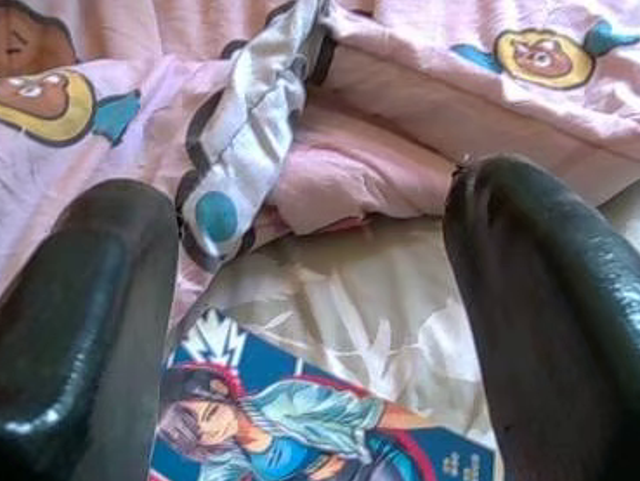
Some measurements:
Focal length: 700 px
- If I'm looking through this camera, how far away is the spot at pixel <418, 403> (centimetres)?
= 39.1
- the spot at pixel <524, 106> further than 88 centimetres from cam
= No
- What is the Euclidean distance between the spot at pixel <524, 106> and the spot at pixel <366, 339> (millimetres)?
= 174
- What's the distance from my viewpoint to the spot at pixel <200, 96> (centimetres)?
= 44.4
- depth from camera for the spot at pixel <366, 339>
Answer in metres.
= 0.415
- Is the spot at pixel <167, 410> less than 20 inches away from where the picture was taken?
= Yes
